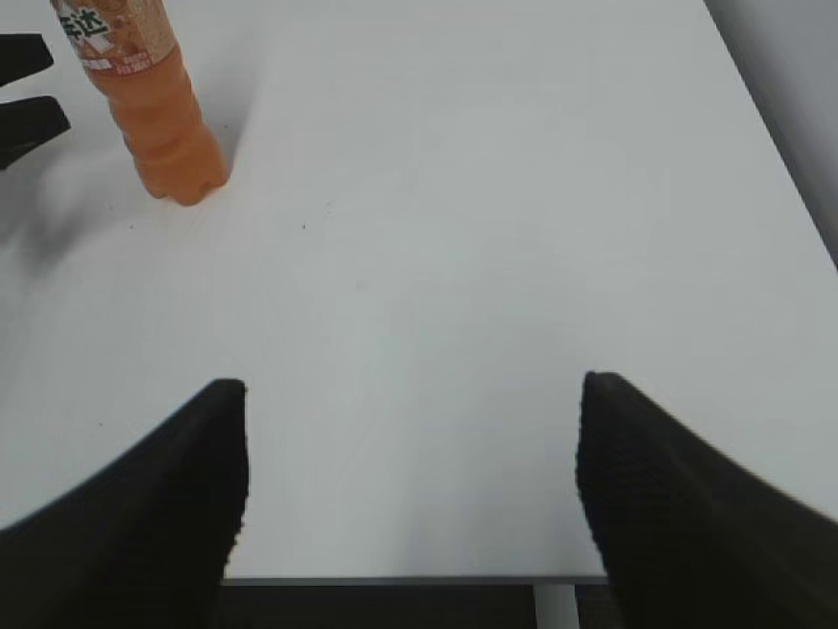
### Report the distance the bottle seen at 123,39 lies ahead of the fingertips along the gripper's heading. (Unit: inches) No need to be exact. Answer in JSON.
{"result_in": 12}

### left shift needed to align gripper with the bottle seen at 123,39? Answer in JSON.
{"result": true}

